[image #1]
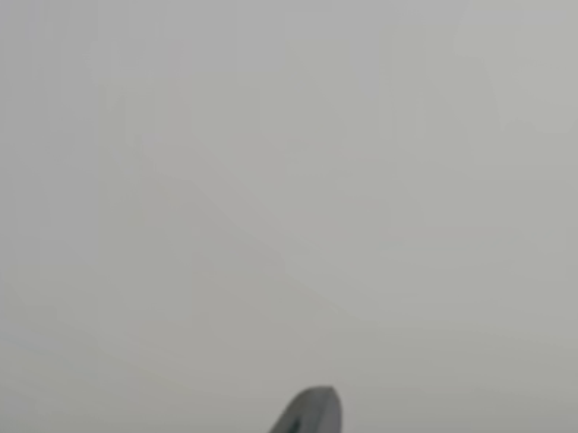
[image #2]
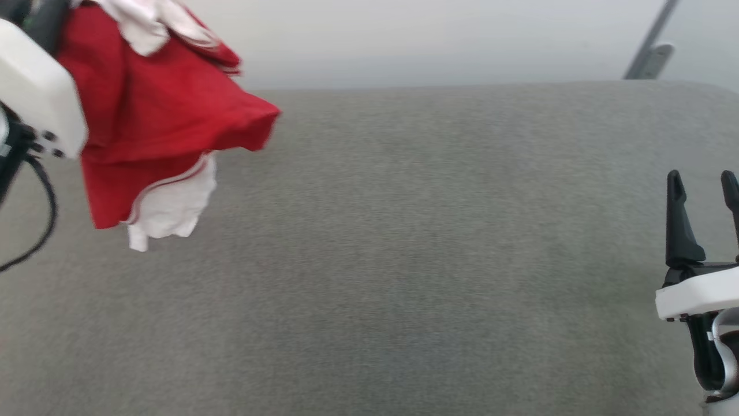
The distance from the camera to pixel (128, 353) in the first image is 64.3 centimeters.
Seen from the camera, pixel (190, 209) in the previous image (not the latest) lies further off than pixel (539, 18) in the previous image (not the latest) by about 8.2 centimeters.
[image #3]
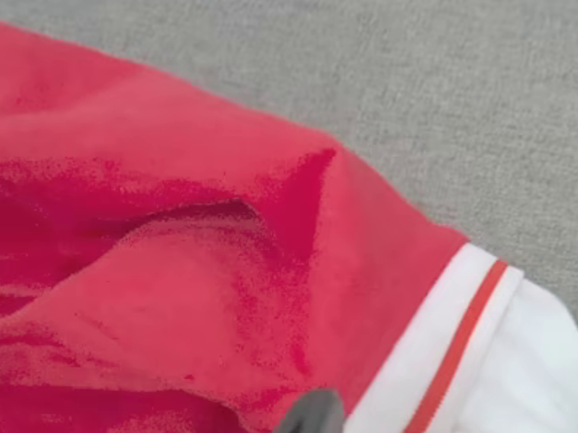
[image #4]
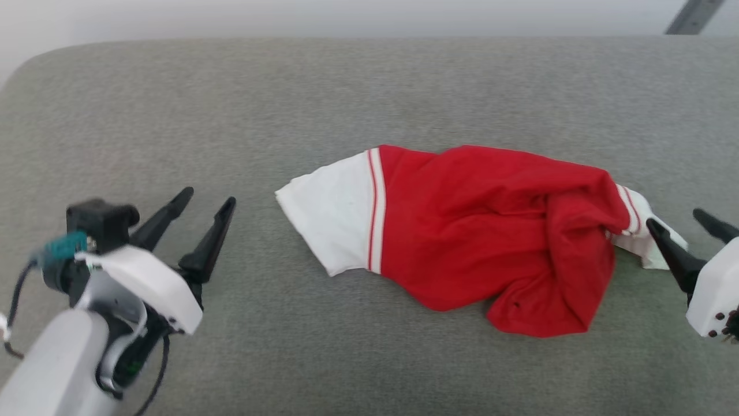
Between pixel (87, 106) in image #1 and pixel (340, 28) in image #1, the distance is 19.5 centimeters.
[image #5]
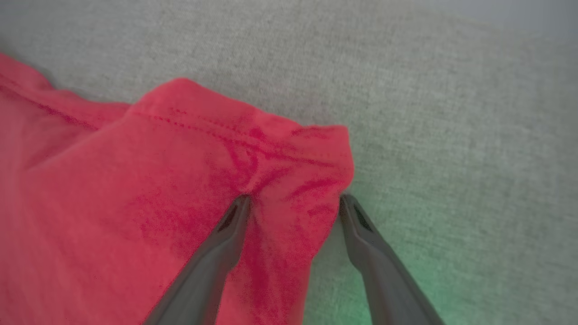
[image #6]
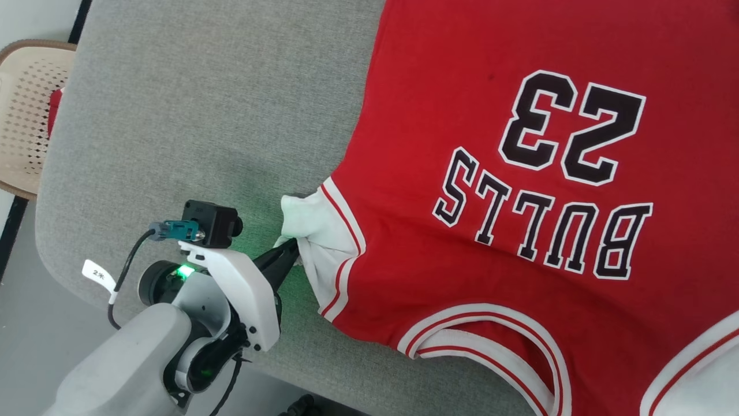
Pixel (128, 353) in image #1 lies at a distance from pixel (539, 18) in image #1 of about 42.4 centimeters.
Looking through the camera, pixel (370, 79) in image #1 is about 55.1 centimeters away.
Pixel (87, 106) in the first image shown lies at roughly 59.2 centimeters from the camera.
